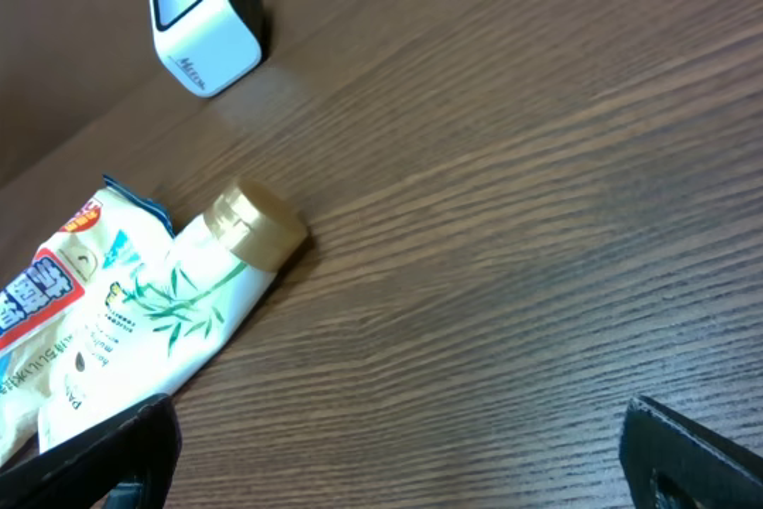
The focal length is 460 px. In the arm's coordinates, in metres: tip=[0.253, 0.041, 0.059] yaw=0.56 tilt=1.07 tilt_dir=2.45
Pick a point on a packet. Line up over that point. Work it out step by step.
Packet: pixel (10, 341)
Where the gripper would land: (510, 465)
Offset right in the image ≈ -0.303 m
Offset up in the image ≈ 0.081 m
Image right, in the arm's axes = (cos(yaw), sin(yaw)) = (cos(0.56), sin(0.56)) = (0.847, 0.531)
Image up, in the arm's axes = (-sin(yaw), cos(yaw)) = (-0.531, 0.847)
Move = offset right × image right + offset up × image up = -0.303 × (0.847, 0.531) + 0.081 × (-0.531, 0.847) = (-0.300, -0.092) m
New position = tip + move = (0.253, 0.041) + (-0.300, -0.092) = (-0.047, -0.051) m
Length of the move = √((-0.300)² + (-0.092)²) = 0.314 m
Lined up to begin with (within 0.02 m)? 0.314 ≥ 0.02, so no
